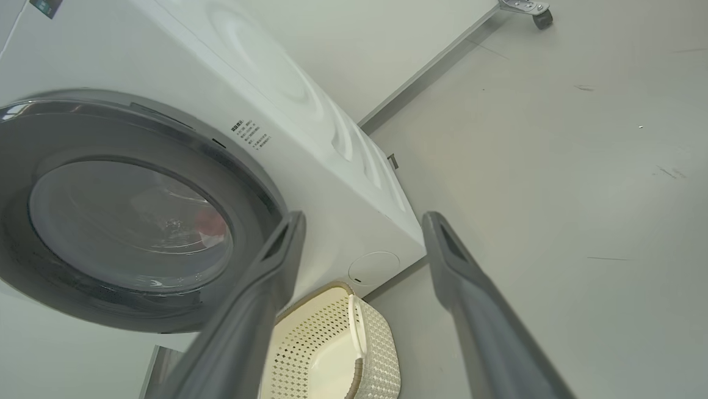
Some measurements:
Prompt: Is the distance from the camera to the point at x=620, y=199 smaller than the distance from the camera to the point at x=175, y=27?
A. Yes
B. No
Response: B

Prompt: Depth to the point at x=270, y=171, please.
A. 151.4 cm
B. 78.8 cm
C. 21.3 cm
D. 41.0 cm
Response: D

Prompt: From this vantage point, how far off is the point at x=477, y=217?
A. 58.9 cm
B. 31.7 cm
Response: A

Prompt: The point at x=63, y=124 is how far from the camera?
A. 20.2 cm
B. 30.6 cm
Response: B

